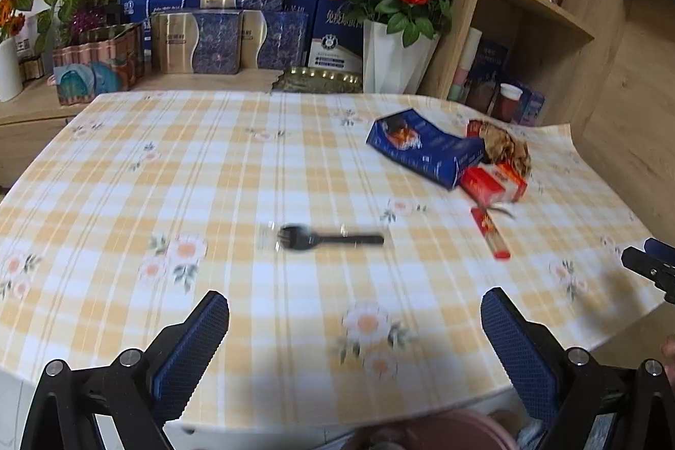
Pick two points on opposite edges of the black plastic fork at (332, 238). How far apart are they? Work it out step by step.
Actual span ≈ 10.5 cm
Edges: (278, 238), (383, 238)
Apparent span = 383 - 278 = 105 px
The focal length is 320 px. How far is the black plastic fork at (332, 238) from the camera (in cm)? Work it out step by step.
Depth = focal length * actual span / apparent span = 320 * 10.5 / 105 = 32.0 cm
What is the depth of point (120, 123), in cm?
39.6
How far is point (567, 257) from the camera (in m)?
0.358
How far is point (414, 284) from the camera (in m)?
0.283
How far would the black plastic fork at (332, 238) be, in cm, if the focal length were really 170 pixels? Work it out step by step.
Depth = focal length * actual span / apparent span = 170 * 10.5 / 105 = 17.0 cm
